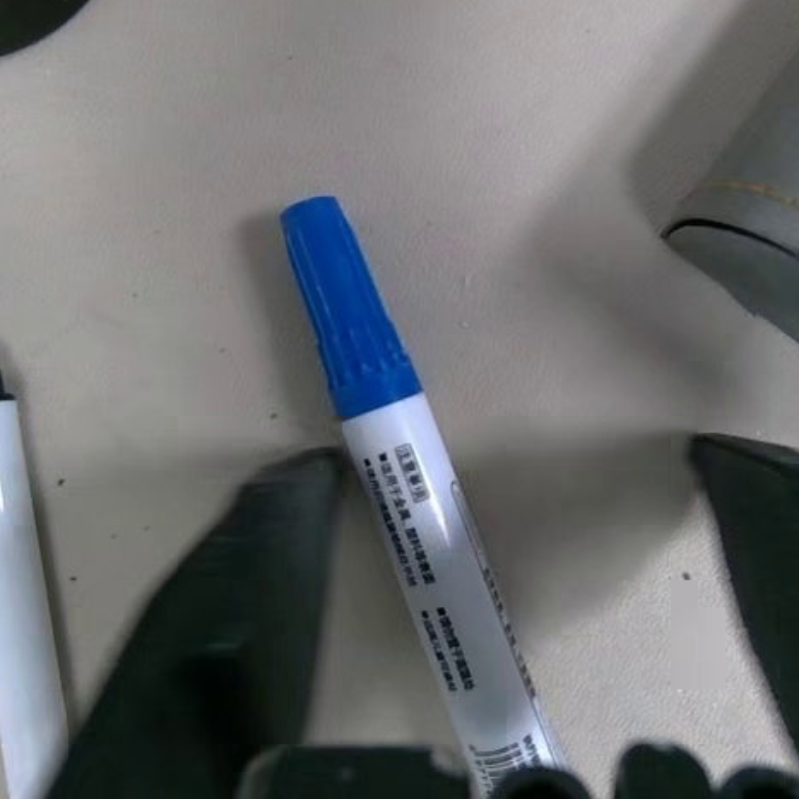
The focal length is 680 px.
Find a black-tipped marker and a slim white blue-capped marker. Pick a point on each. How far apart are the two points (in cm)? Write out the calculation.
Black-tipped marker: at (4, 560), depth ≈ 10.5 cm
Slim white blue-capped marker: at (402, 534), depth ≈ 10.0 cm
Offset across the image ≈ 6.3 cm
Depth offset = 10.5 - 10.0 = 0.5 cm
Total distance = √(offset across the image² + depth offset²) = √(6.3² + 0.5²) = 6.3 cm
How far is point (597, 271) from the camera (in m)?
0.109
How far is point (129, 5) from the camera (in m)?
0.113
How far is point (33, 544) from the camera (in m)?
0.108
